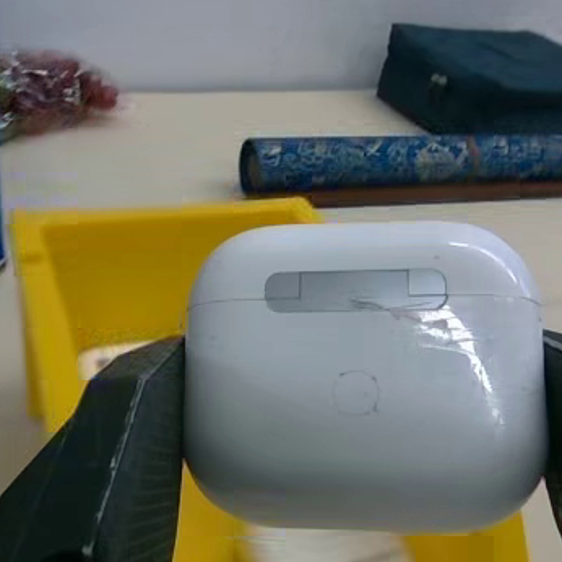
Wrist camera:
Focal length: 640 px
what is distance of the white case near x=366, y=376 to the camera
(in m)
Depth: 0.09 m.
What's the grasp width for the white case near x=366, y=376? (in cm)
5 cm
